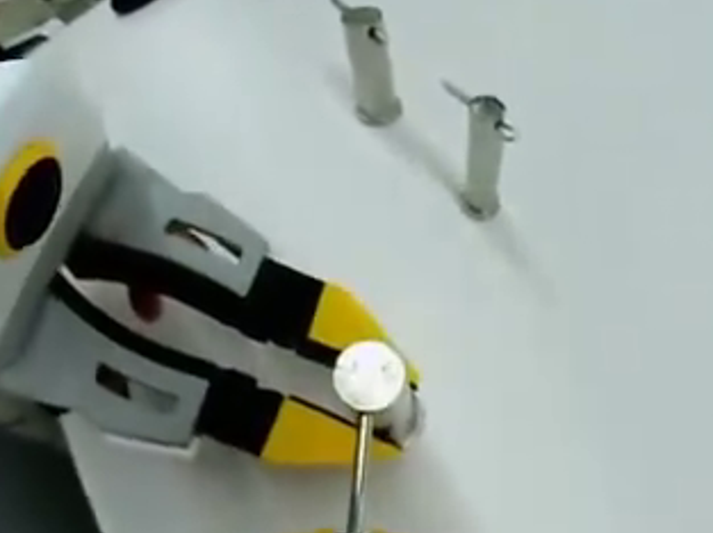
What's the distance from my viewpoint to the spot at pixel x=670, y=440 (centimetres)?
15.2 cm
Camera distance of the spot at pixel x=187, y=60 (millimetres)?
316 mm
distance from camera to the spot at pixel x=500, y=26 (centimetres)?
28.1 cm
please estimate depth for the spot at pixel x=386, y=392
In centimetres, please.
11.8 cm
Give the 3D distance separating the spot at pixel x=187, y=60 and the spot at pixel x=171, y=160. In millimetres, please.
105 mm
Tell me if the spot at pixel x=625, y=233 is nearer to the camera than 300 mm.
yes
